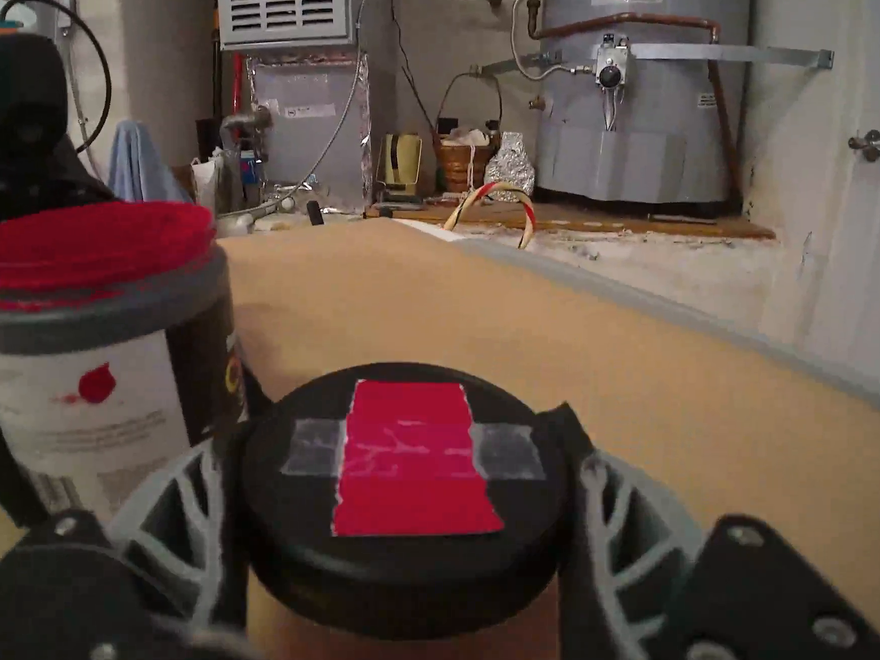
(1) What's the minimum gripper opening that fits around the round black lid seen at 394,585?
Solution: roughly 6.1 centimetres
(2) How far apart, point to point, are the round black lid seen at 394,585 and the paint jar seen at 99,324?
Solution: roughly 7.8 centimetres
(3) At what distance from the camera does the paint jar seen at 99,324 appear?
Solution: roughly 9.8 centimetres
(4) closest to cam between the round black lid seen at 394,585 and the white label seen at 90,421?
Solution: the round black lid
